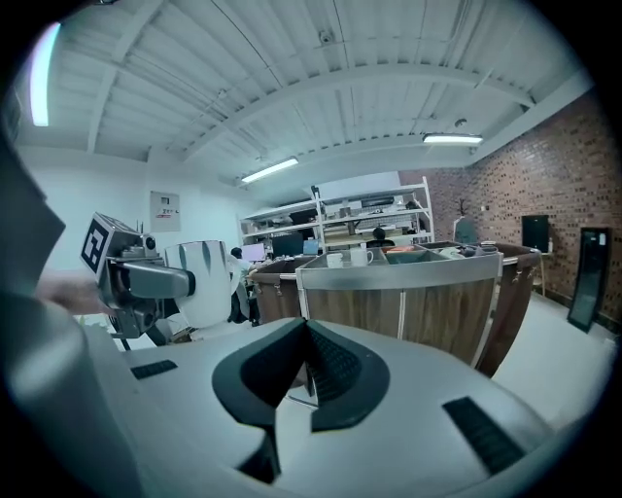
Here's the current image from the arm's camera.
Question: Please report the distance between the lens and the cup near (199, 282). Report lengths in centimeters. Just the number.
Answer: 12.7

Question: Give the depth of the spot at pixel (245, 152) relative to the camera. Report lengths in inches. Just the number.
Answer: 90.3

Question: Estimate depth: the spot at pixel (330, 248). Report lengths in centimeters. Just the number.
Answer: 310.3

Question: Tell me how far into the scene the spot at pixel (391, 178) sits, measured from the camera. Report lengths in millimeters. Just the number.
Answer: 5261

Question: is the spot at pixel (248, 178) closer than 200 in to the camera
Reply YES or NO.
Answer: YES

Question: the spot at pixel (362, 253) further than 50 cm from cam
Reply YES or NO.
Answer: YES

